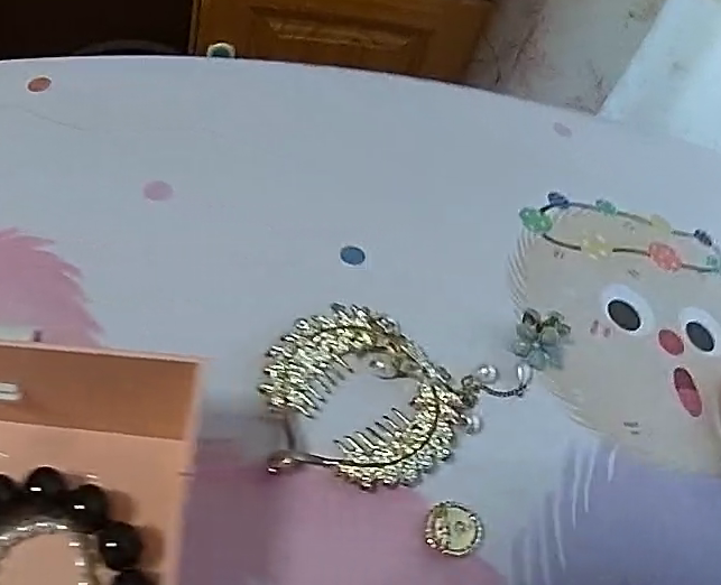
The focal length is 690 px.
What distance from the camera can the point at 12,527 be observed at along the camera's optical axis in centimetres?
18.6

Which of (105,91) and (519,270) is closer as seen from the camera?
(519,270)

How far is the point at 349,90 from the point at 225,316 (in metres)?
0.169

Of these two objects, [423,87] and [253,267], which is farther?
[423,87]

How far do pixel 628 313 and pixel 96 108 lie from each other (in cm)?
27.6

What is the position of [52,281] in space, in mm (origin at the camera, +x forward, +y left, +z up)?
(252, 120, 9)

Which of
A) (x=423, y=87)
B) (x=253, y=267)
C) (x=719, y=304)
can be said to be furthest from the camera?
(x=423, y=87)

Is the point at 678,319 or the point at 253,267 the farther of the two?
the point at 678,319

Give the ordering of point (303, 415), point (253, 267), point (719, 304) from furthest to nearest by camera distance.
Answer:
point (719, 304) → point (253, 267) → point (303, 415)

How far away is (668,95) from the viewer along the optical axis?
47.7 centimetres

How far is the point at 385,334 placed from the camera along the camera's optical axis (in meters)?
0.257

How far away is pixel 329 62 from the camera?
81.9cm

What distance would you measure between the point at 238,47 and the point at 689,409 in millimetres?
684

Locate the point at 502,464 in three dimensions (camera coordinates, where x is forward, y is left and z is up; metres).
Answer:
(0.241, -0.052, -0.062)

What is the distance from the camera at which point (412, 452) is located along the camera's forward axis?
0.761 ft

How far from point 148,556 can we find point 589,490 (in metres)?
0.160

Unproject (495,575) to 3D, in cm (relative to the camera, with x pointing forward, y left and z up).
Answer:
(21.2, -4.5, -9.3)

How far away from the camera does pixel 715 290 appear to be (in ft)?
1.107

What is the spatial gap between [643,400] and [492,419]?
0.245ft

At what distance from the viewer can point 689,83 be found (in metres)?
0.464

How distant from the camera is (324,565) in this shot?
204 mm

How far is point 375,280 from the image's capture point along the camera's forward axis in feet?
0.930

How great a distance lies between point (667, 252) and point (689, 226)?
0.037m
